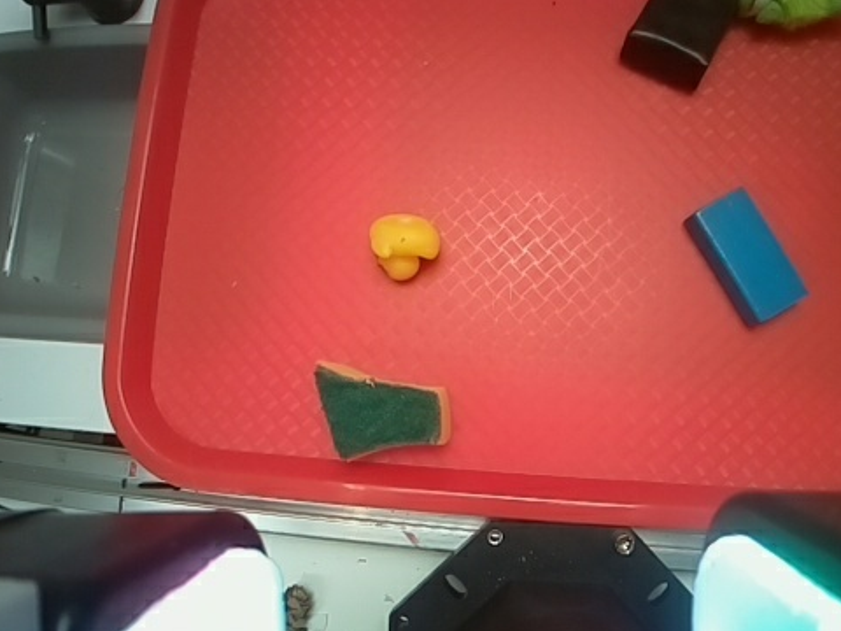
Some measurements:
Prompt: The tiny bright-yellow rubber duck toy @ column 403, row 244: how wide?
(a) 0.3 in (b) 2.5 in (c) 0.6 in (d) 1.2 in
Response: (d)

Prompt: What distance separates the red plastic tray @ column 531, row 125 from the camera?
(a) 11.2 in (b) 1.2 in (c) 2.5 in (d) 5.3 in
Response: (a)

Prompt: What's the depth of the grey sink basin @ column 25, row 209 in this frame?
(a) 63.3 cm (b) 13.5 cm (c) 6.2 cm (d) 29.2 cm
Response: (d)

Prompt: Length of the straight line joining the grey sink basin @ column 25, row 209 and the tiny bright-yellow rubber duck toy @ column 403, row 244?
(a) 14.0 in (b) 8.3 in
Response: (b)

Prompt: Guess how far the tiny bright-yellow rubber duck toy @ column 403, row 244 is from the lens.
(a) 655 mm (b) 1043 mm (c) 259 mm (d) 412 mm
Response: (c)

